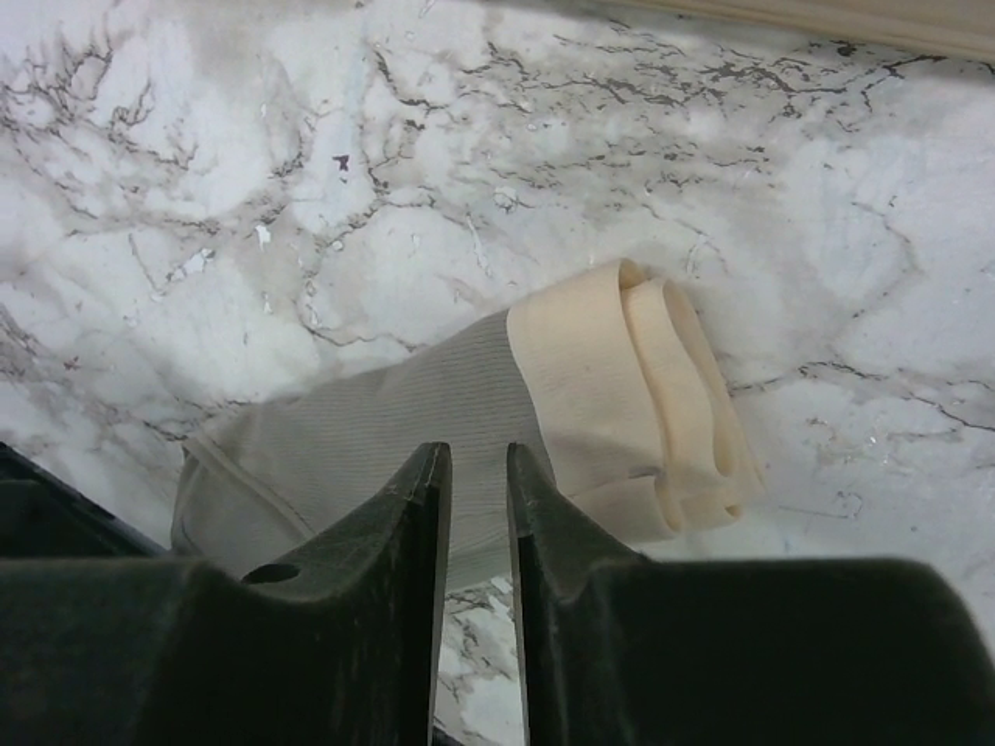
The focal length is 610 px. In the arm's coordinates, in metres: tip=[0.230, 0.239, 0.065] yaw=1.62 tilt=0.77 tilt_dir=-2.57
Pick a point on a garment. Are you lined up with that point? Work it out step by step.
Garment: pixel (596, 373)
Where the gripper would land if lowered straight down: (555, 405)
Gap right in the picture ~ 0.022 m
Gap up in the picture ~ 0.019 m
Picture right, in the arm's axes = (cos(yaw), sin(yaw)) = (cos(1.62), sin(1.62)) = (-0.049, 0.999)
Picture up, in the arm's axes = (-sin(yaw), cos(yaw)) = (-0.999, -0.049)
Move = gap right * picture right + gap up * picture up = 0.022 * (-0.049, 0.999) + 0.019 * (-0.999, -0.049) = (-0.020, 0.021) m
Target = tip + move = (0.230, 0.239) + (-0.020, 0.021) = (0.210, 0.260) m
Length of the move = sqrt((-0.020)**2 + 0.021**2) = 0.029 m
Lined up (within 0.02 m)? 0.029 >= 0.02, so no
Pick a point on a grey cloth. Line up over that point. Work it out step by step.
Grey cloth: pixel (271, 474)
Where the gripper would land if lowered straight down: (555, 405)
Gap right in the picture ~ -0.114 m
Gap up in the picture ~ -0.036 m
Picture right, in the arm's axes = (cos(yaw), sin(yaw)) = (cos(1.62), sin(1.62)) = (-0.049, 0.999)
Picture up, in the arm's axes = (-sin(yaw), cos(yaw)) = (-0.999, -0.049)
Move = gap right * picture right + gap up * picture up = -0.114 * (-0.049, 0.999) + (-0.036) * (-0.999, -0.049) = (0.042, -0.112) m
Target = tip + move = (0.230, 0.239) + (0.042, -0.112) = (0.272, 0.127) m
Length of the move = sqrt(0.042**2 + (-0.112)**2) = 0.120 m
Lined up to begin with (within 0.02 m)? 0.120 >= 0.02, so no
